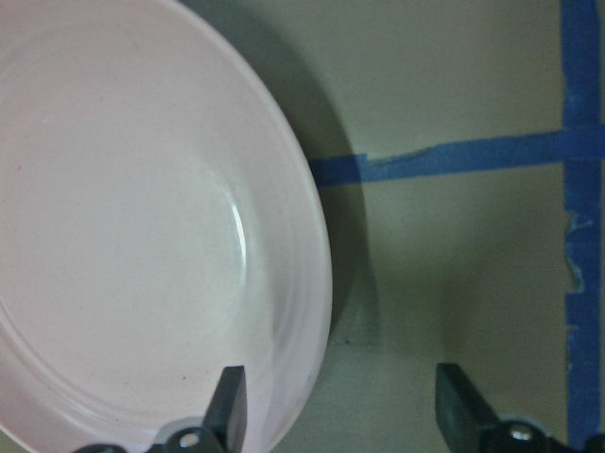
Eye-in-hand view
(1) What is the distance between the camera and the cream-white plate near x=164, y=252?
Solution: From the viewpoint of this photo, the cream-white plate is 7.1 inches away.
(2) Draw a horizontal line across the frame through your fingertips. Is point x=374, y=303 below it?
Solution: No.
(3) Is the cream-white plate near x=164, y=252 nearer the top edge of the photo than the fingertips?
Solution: Yes.
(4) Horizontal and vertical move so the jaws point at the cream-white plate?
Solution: The gripper is lined up with the cream-white plate once it moves 2.7 inches to the left and 1.8 inches up.
